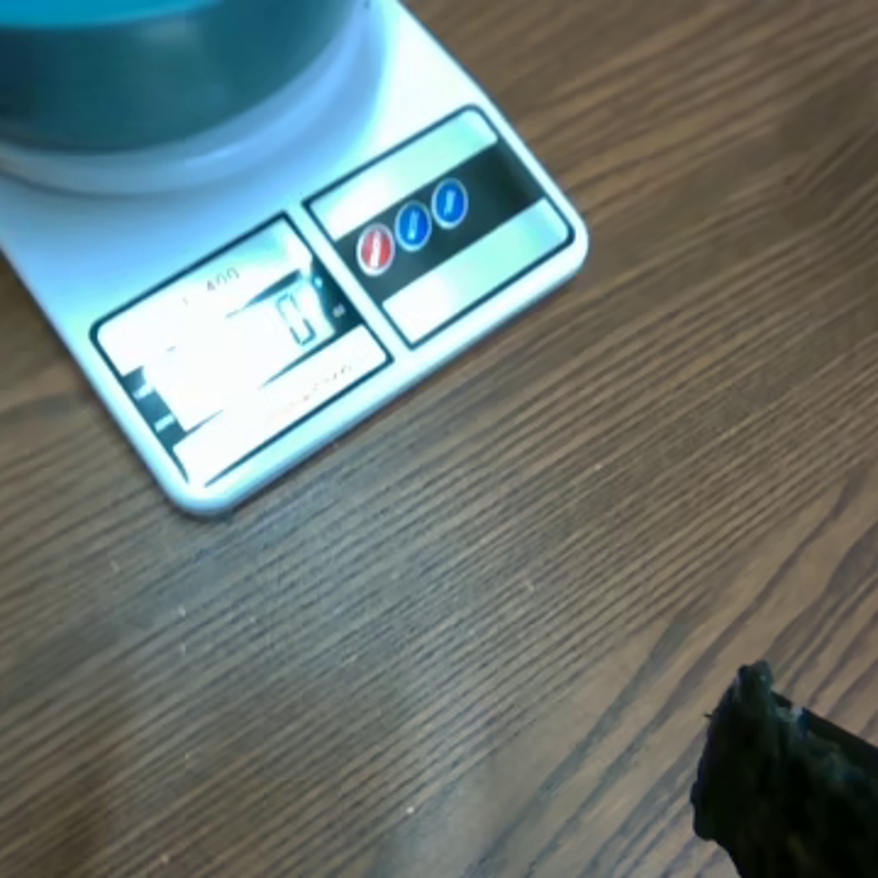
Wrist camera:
axial distance tip to the white scale at (269, 267) (centimeters): 15.7
claw alignment to the white scale at (269, 267) (centimeters; positive means left and up): 2.1, 1.7
